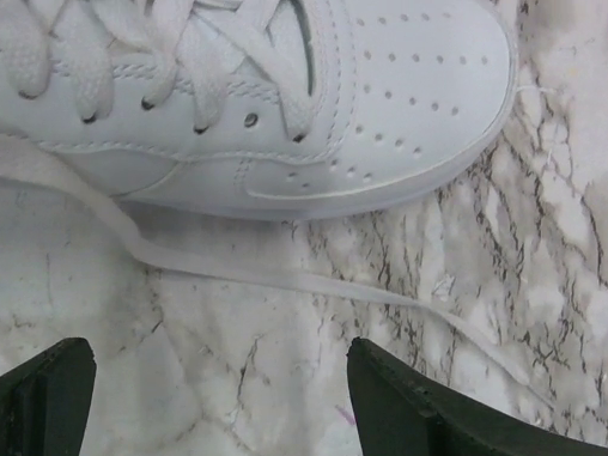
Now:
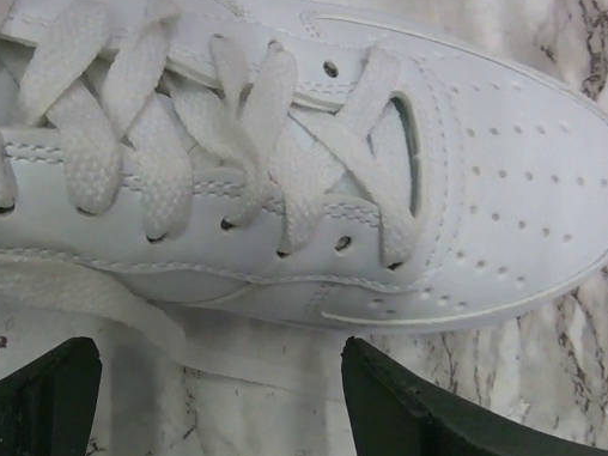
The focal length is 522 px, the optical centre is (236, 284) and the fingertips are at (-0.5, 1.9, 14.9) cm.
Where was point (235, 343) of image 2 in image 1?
[189, 241]
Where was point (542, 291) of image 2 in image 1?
[440, 161]
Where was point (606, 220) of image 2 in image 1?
[489, 94]
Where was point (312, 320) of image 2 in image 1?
[245, 203]
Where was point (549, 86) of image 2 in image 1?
out of view
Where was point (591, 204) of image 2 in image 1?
[474, 80]
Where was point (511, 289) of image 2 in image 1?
[410, 159]
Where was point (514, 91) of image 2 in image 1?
out of view
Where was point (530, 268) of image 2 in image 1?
[425, 140]
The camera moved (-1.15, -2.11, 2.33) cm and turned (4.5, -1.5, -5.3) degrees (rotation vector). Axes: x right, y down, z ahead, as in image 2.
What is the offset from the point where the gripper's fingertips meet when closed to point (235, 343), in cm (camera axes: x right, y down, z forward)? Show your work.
Match in image 1: (189, 241)
Lens distortion: small
With the camera's turn undone = (189, 241) rotated by (-4.5, 1.5, 5.3) degrees = (205, 279)
Parallax in y = 279 − 343 = -64 px
Pixels from centre = 279 − 284 = -5 px
Depth = (focal length × move down − pixels from centre × move ahead) / parallax = (522 × (-2.11) − (-5) × 2.33) / (-64) = (-1101.42 − (-11.65)) / (-64) = -1089.77 / (-64) = 17.0 cm
Right of the camera = (x − centre x) × depth / focal length = (235 − 236) × 17.0 / 522 = 0.0 cm
Down from the camera = (y − centre y) × depth / focal length = (343 − 284) × 17.0 / 522 = 1.9 cm
From the fingertips = (right, down, depth) − fingertips = (0.0, 1.9, 17.0) − (-0.5, 1.9, 14.9) = (0.5, 0.0, 2.1) cm
Is that point where the fingertips would close? maybe
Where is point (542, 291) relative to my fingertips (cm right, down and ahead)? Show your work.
Match in image 1: (440, 161)
Lens distortion: small
With the camera's turn undone = (440, 161) rotated by (-4.5, 1.5, 5.3) degrees = (462, 222)
Parallax in x = 462 − 542 = -80 px
Pixels from centre = 462 − 236 = 226 px
Depth = (focal length × move right − pixels from centre × move ahead) / parallax = (522 × (-1.15) − 226 × 2.33) / (-80) = (-600.3 − 526.58) / (-80) = -1126.88 / (-80) = 14.1 cm
Right of the camera = (x − centre x) × depth / focal length = (542 − 236) × 14.1 / 522 = 8.3 cm
Down from the camera = (y − centre y) × depth / focal length = (291 − 284) × 14.1 / 522 = 0.2 cm
From the fingertips = (right, down, depth) − fingertips = (8.3, 0.2, 14.1) − (-0.5, 1.9, 14.9) = (8.8, -1.7, -0.8) cm
Is that point where the fingertips would close? no
